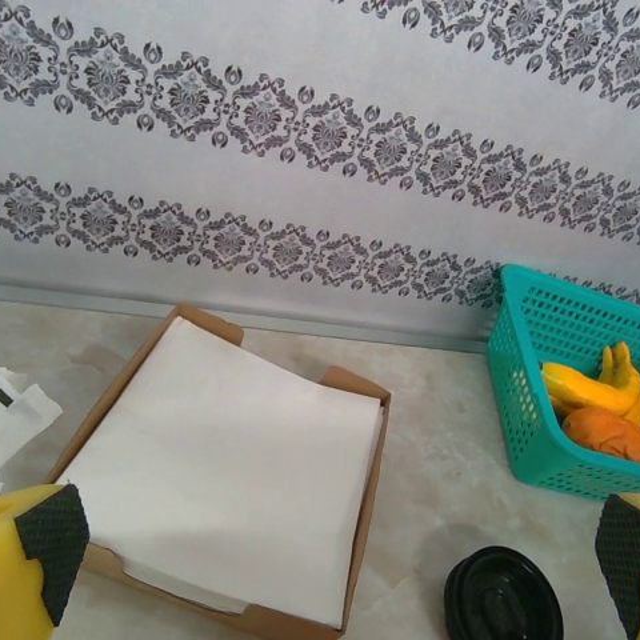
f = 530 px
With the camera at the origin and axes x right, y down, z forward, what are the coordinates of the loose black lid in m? (0.129, 0.218, 0.405)
